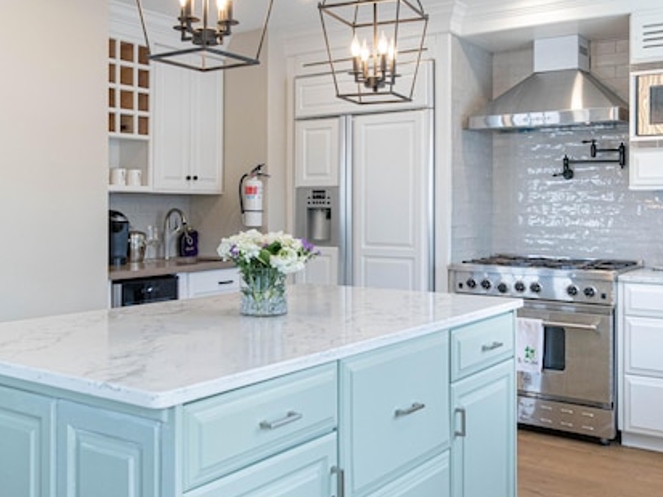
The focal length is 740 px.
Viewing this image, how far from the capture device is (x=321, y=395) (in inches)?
72.1

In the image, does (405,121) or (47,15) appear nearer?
(47,15)

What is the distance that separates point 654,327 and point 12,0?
11.8 ft

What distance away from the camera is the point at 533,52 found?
184 inches

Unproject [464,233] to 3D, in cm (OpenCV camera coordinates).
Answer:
(84, -10, 464)

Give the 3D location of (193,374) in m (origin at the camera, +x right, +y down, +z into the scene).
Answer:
(-0.29, 0.26, 1.57)

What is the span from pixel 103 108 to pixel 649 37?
117 inches

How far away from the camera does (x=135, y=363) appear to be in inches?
66.2

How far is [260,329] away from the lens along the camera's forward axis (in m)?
2.13

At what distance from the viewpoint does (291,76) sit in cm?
506

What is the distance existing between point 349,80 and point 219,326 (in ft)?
9.54

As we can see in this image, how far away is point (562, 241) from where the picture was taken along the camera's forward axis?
4.73 m

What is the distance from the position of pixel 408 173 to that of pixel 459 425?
94.9 inches

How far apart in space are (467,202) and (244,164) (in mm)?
1547

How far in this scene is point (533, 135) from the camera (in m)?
4.80

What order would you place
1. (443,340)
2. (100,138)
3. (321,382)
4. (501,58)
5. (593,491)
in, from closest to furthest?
(321,382) → (443,340) → (593,491) → (100,138) → (501,58)

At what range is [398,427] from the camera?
2.12 metres

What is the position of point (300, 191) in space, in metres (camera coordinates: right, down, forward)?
(-0.21, -0.39, 5.04)

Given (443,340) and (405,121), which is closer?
(443,340)

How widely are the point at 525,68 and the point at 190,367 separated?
153 inches

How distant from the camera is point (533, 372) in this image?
13.6 feet

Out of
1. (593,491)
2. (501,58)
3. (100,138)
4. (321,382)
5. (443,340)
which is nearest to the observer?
(321,382)

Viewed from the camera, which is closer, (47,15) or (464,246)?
(47,15)
